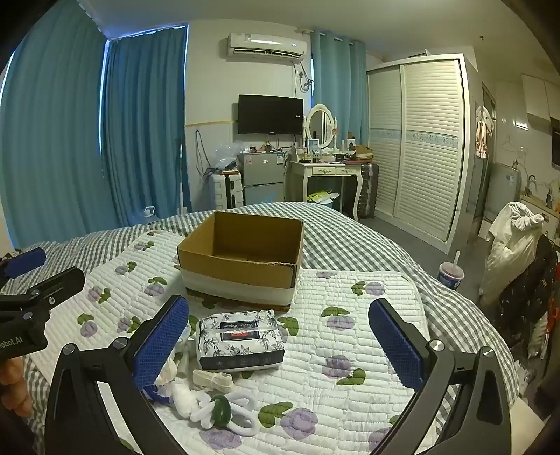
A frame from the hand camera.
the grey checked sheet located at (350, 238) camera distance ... 59 cm
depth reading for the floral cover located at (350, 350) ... 29 cm
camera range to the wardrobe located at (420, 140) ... 178 cm
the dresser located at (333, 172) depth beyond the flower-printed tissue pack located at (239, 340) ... 191 cm
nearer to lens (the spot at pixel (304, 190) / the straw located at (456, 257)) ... the straw located at (456, 257)
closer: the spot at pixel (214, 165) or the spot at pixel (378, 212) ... the spot at pixel (214, 165)
